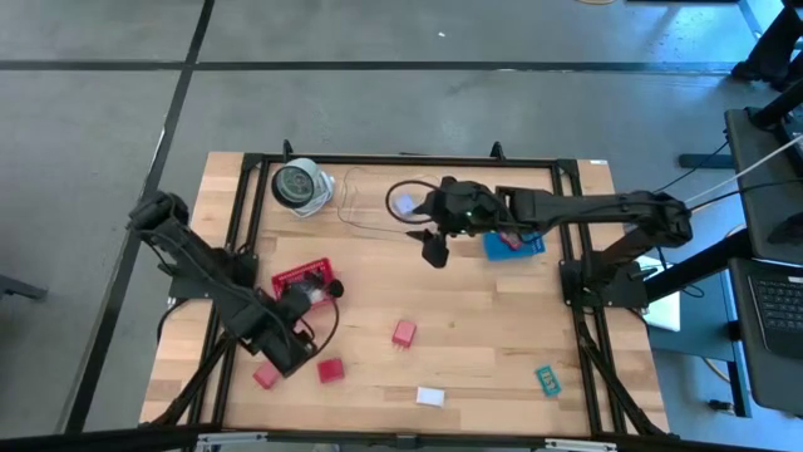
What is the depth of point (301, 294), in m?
0.803
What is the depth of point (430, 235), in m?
0.789
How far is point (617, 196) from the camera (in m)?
0.663
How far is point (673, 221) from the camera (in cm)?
67.2
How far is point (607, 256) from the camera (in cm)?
86.1
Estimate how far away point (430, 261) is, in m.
0.771
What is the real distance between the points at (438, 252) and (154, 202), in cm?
50.7
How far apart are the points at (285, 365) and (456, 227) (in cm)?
39.0
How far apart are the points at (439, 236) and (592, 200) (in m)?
0.280
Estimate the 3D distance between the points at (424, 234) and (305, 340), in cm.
31.6
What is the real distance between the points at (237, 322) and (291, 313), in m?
0.162
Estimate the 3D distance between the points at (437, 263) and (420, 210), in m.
0.141
